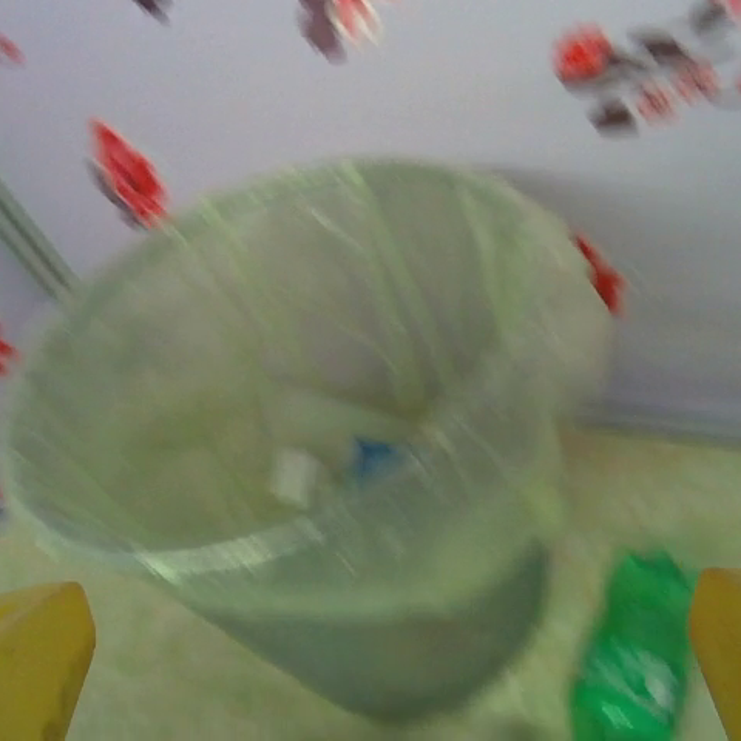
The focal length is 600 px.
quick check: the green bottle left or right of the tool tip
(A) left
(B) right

(B)

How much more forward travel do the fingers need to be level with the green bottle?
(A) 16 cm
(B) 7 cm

(A)

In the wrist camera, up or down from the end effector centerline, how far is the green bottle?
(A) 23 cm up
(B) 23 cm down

(B)

